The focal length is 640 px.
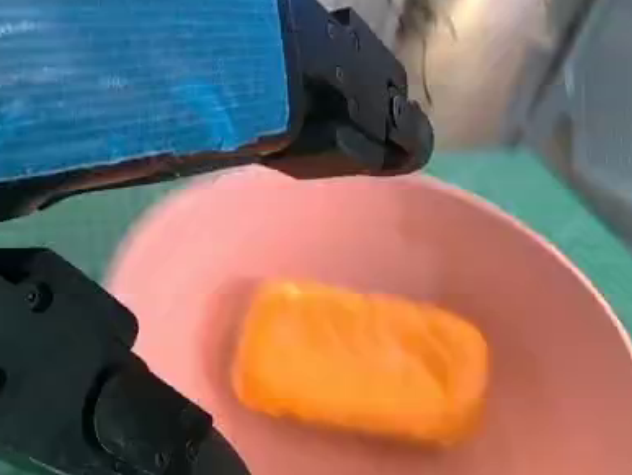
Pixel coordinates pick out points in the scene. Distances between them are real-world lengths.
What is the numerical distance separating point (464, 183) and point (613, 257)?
0.387 feet

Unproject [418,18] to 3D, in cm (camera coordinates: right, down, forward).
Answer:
(35.4, -75.8, 224.1)

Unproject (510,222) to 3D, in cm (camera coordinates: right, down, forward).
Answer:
(8.5, -0.6, 28.6)

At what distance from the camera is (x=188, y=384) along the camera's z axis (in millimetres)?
254

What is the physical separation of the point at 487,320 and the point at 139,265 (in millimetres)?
158

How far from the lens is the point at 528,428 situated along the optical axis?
10.28 inches

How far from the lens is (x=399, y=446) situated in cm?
28.0

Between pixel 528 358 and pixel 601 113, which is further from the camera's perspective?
pixel 601 113

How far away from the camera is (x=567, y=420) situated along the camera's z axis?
24.9cm

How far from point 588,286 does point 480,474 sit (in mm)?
87

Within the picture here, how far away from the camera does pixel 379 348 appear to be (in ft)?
0.856

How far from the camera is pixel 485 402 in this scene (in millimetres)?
282

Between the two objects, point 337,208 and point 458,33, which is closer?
point 337,208

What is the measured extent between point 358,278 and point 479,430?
9.1 cm

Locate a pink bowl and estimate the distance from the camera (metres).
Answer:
(583, 421), 0.241 metres

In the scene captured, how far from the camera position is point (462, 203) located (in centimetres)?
29.6

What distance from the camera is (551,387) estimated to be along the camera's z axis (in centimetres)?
26.3

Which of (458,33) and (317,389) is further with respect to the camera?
(458,33)
